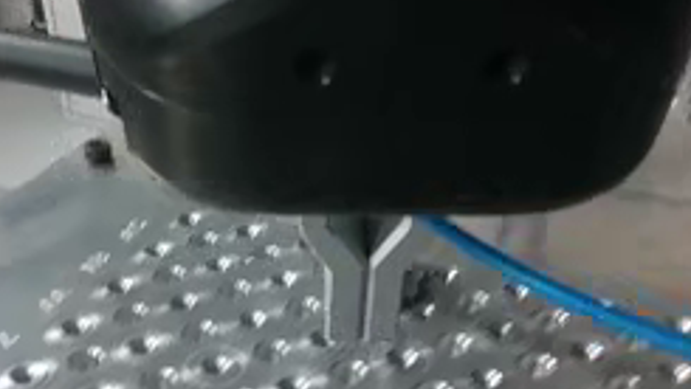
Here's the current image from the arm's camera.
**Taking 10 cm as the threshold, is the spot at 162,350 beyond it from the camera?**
yes

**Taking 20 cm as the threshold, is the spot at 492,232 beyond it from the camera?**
yes

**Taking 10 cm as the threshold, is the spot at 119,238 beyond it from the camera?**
yes

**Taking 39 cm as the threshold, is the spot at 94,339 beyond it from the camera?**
no

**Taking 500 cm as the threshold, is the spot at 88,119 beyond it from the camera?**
no

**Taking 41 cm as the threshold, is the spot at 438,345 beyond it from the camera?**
no

